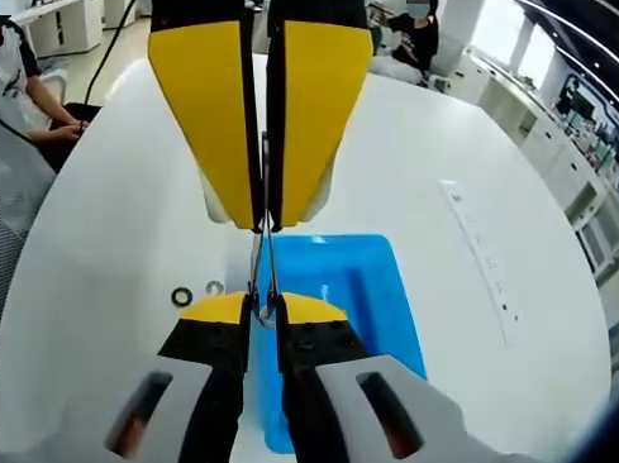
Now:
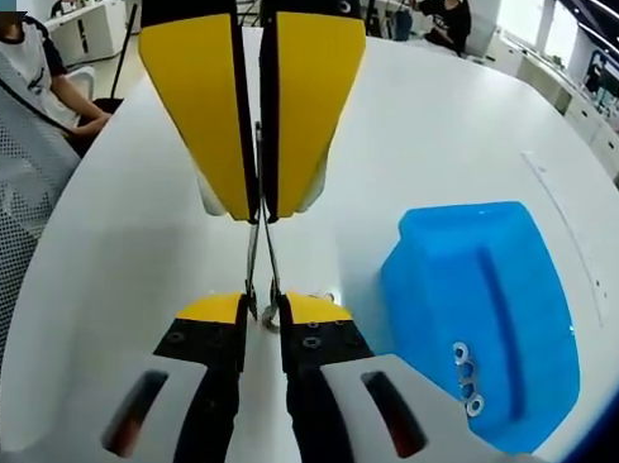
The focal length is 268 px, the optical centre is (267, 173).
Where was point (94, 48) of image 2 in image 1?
[69, 41]
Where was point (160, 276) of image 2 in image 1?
[113, 264]
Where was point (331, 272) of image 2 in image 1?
[224, 270]
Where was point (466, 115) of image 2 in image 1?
[387, 146]
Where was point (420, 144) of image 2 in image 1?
hidden
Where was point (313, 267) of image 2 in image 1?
[212, 265]
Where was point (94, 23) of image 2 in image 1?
[71, 16]
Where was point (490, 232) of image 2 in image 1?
[358, 254]
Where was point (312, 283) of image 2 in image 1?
[209, 276]
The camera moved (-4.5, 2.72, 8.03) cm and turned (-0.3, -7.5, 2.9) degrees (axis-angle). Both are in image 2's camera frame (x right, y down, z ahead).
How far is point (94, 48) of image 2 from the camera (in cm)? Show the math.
Match in image 1: (69, 41)
Lens distortion: too large to triangulate
Estimated depth ~ 253.3 cm
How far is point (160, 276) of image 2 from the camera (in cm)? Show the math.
Match in image 1: (113, 264)
Lens distortion: too large to triangulate
Estimated depth ~ 15.2 cm
